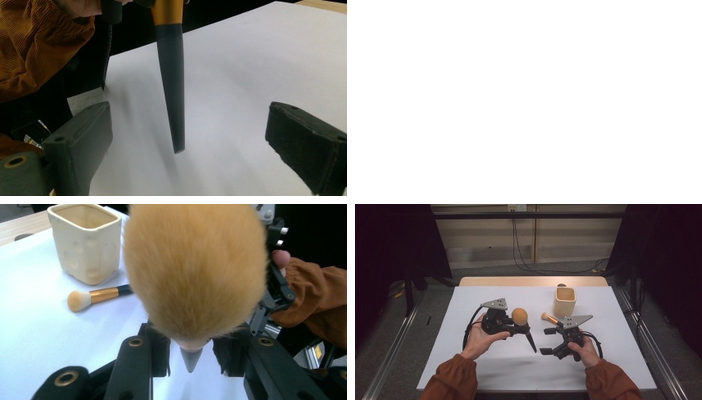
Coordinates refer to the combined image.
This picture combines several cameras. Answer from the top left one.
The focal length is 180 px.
1. I want to know how far point (304, 67) is from the camera. (in centimetres)
26.1 cm
2. need distance the black handle seen at (172, 82) to point (141, 164)
(in centimetres)
13.7 cm
3. in the picture how much farther away point (190, 113) is than point (287, 139)
(in centimetres)
17.1 cm
4. Does the black handle seen at (172, 82) appear closer to the camera than point (206, 120) in this picture?
yes
5. What's the z-distance of point (317, 141) from the camera in centimetres?
6.5 cm
